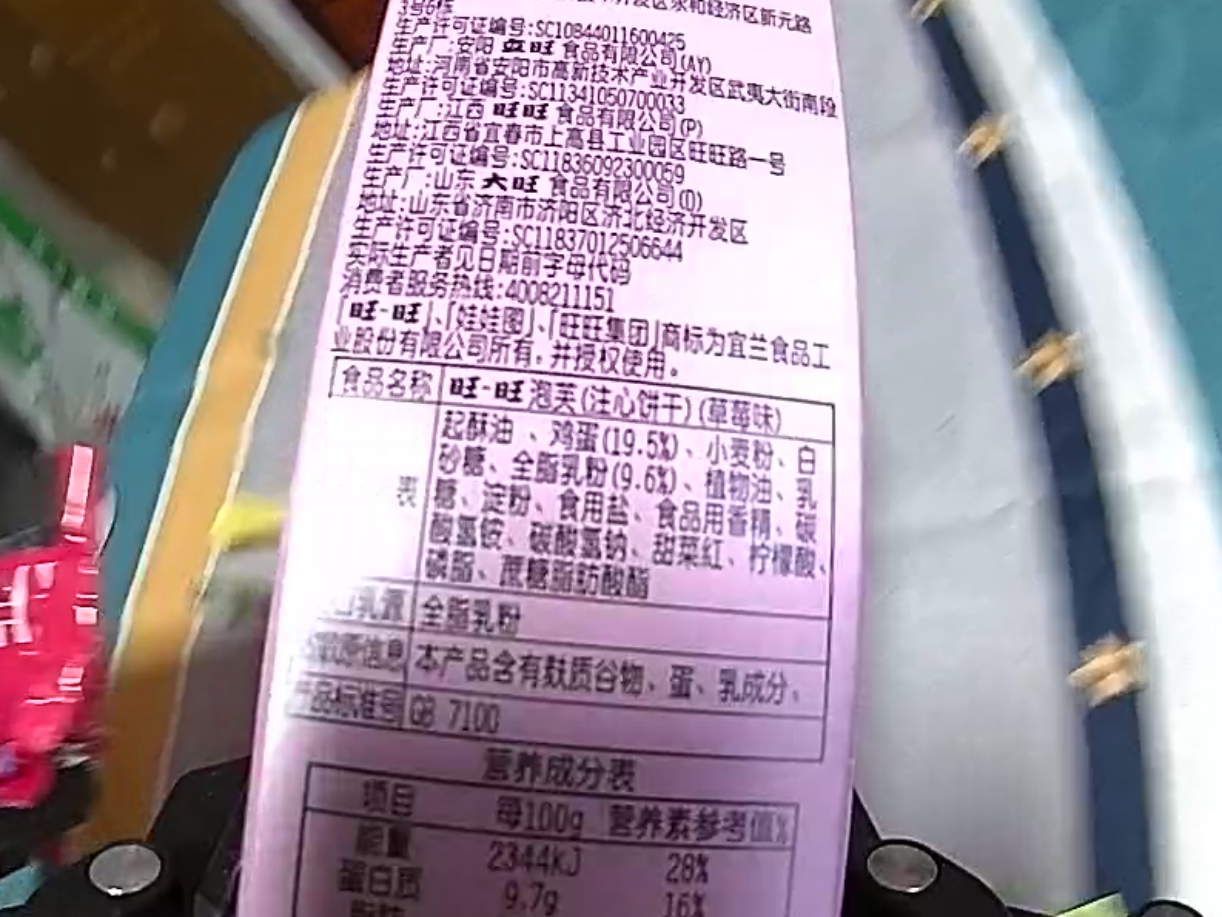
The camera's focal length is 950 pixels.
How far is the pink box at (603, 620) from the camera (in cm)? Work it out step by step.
True span: about 4.9 cm
Endpoints: (276, 585), (855, 648)
Span in pixels = sqrt((855 - 276)^2 + (648 - 585)^2) = 582 px
Depth = focal length * true span / span in pixels = 950 * 4.9 / 582 = 8.0 cm
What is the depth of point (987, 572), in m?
0.22
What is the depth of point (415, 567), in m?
0.08
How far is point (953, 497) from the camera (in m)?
0.23
